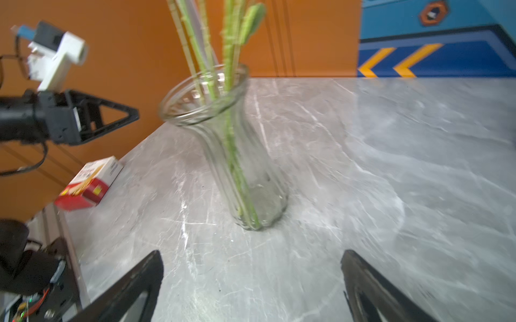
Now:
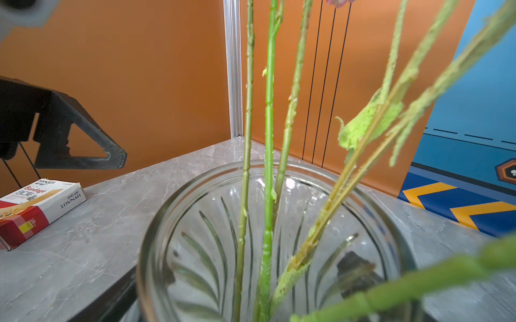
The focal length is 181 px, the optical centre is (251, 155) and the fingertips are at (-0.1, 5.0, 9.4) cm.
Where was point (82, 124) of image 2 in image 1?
[105, 103]
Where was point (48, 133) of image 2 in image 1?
[87, 117]
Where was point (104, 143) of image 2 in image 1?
[122, 108]
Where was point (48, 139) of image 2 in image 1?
[88, 121]
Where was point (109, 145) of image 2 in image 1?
[125, 108]
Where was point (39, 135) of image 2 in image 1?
[83, 122]
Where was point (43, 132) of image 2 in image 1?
[84, 118]
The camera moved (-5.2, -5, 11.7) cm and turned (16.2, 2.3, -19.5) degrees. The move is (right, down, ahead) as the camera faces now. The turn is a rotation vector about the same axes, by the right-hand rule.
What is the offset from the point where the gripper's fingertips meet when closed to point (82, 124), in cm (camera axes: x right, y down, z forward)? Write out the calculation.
Same point in image 1: (105, 103)
Lens distortion: small, but non-square pixels can throw off triangulation
Depth by eye ≈ 16.2 cm
Right of the camera ≈ -15.1 cm
Down from the camera ≈ -2.6 cm
From the fingertips = (right, down, depth) - fingertips = (-15.1, -2.6, 16.2) - (-0.1, 5.0, 9.4) = (-15.0, -7.6, 6.8) cm
Between the fingers? no
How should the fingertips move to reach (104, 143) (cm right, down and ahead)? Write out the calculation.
Same point in image 1: (122, 108)
Lens distortion: small, but non-square pixels can throw off triangulation
Depth by eye ≈ 16.5 cm
Right of the camera = (x - centre x) × depth / focal length = (104 - 251) × 16.5 / 181 = -13.4 cm
Down from the camera = (y - centre y) × depth / focal length = (143 - 155) × 16.5 / 181 = -1.1 cm
From the fingertips = (right, down, depth) - fingertips = (-13.4, -1.1, 16.5) - (-0.1, 5.0, 9.4) = (-13.3, -6.1, 7.1) cm
Between the fingers? no
